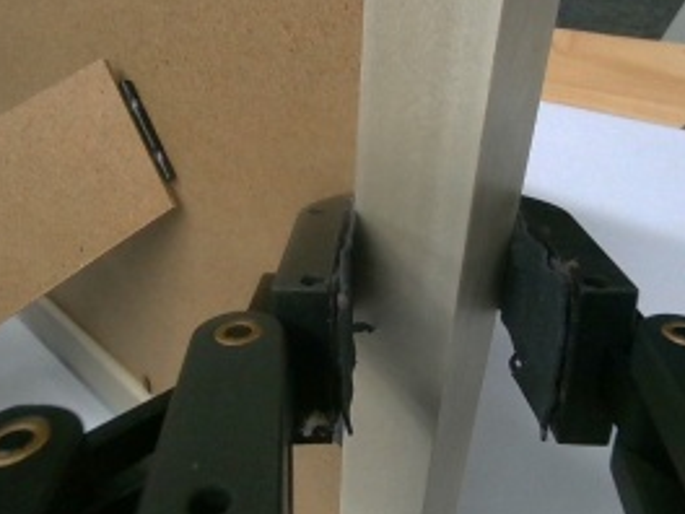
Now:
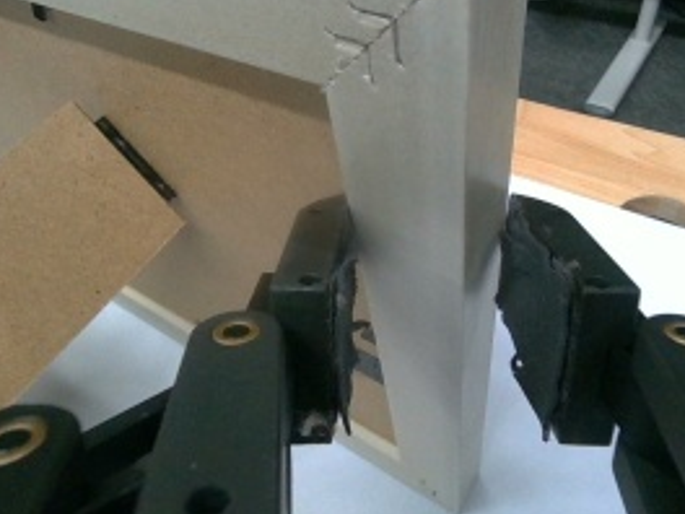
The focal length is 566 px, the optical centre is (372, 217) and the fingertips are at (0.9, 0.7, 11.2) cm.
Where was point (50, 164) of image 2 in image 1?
[70, 114]
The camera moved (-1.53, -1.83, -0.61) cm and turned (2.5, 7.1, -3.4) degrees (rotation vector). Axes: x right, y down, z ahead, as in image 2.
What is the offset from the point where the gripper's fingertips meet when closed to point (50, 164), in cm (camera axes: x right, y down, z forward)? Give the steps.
Same point in image 1: (70, 114)
Lens distortion: small
With the camera's turn undone = (70, 114) rotated by (-2.5, -7.1, 3.4) degrees = (-17, 111)
Disparity in x = -17 - 50 = -67 px
Pixels from centre = -17 - 372 = -389 px
Depth = (focal length * move right - pixels from centre * move ahead) / disparity = (566 * (-1.53) - (-389) * (-0.61)) / (-67) = (-865.98 - 237.29) / (-67) = -1103.27 / (-67) = 16.5 cm
Right of the camera = (x - centre x) * depth / focal length = (50 - 372) * 16.5 / 566 = -9.4 cm
Down from the camera = (y - centre y) * depth / focal length = (164 - 217) * 16.5 / 566 = -1.5 cm
From the fingertips = (right, down, depth) - fingertips = (-9.4, -1.5, 16.5) - (0.9, 0.7, 11.2) = (-10.3, -2.2, 5.3) cm
Between the fingers? no
